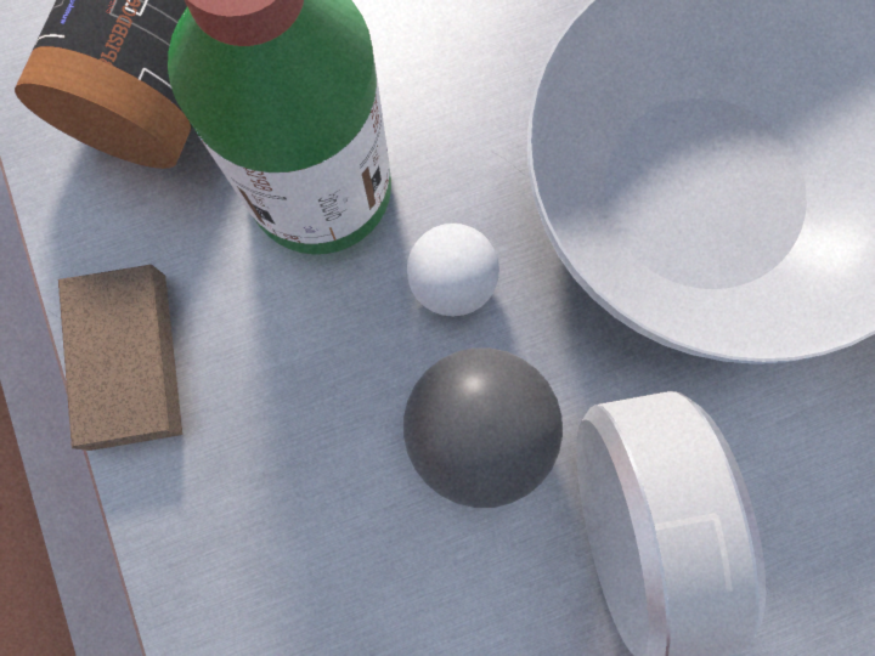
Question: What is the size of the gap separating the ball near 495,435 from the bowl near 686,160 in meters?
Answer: 0.03

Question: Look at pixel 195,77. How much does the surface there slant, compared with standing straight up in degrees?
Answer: 31

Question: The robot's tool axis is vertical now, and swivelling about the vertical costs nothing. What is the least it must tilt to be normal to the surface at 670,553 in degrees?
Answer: 7

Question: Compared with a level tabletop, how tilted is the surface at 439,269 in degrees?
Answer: 23

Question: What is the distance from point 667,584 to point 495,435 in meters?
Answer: 0.07

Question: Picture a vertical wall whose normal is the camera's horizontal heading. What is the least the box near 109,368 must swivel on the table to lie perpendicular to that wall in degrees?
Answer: 11

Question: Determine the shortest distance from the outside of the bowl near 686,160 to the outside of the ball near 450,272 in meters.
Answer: 0.02

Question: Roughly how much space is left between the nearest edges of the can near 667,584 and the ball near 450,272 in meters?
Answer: 0.06

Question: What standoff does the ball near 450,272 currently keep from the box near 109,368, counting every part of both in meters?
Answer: 0.10

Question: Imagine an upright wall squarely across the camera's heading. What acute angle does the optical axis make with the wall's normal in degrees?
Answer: 79

